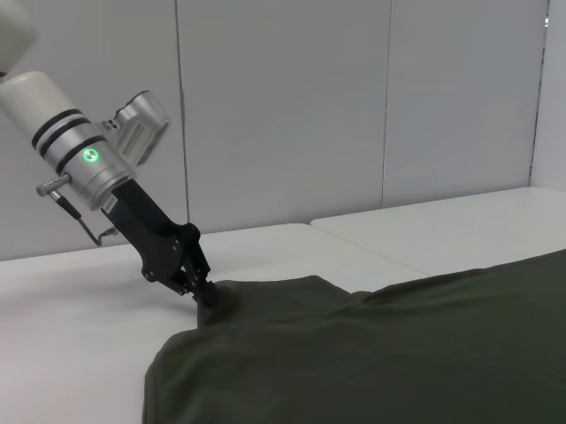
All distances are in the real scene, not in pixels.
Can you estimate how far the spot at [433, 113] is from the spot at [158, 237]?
692 mm or so.
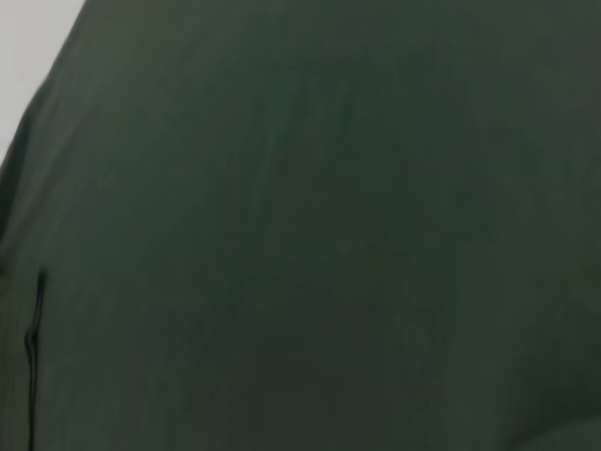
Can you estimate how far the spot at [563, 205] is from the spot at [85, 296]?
290 mm or so.
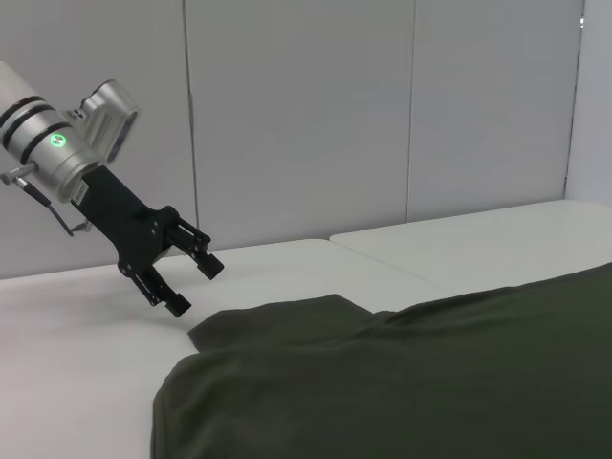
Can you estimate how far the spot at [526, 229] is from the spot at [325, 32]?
469 mm or so.
